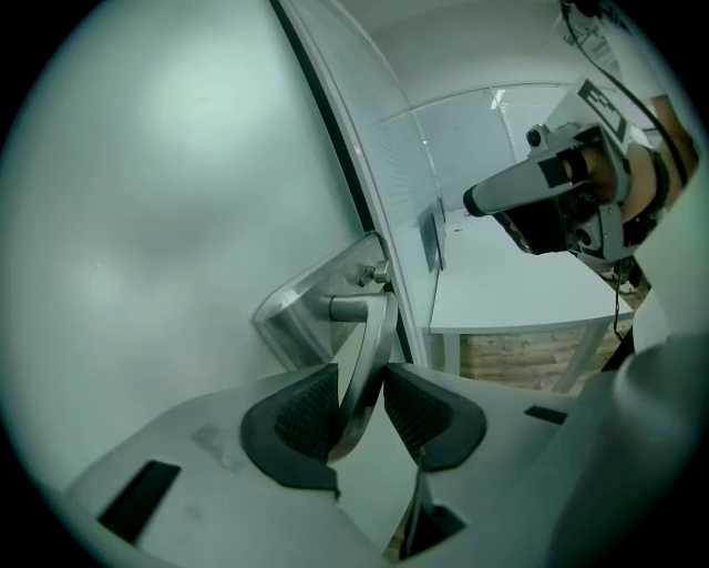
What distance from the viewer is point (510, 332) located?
0.316m

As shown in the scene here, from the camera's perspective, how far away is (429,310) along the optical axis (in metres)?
0.473

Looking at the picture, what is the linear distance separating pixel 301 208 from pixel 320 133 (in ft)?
0.396

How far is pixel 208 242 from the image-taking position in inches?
3.20

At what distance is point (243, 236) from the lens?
0.101 m

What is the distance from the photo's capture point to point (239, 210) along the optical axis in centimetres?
9.8

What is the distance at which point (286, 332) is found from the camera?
0.120 meters

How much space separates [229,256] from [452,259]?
863 millimetres

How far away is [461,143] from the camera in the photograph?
166.0 cm

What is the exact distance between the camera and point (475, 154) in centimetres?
165.2

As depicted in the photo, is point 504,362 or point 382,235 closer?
point 382,235

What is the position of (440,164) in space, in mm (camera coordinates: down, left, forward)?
(-1654, -1161, 1928)

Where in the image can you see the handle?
[377,316]

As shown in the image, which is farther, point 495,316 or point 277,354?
point 495,316

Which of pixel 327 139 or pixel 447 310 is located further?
pixel 447 310

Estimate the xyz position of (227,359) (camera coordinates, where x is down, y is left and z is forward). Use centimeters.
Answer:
(4.9, 8.2, 8.5)

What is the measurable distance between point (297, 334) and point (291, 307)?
0.070ft

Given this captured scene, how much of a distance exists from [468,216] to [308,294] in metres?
1.872

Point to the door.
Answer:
[167, 223]
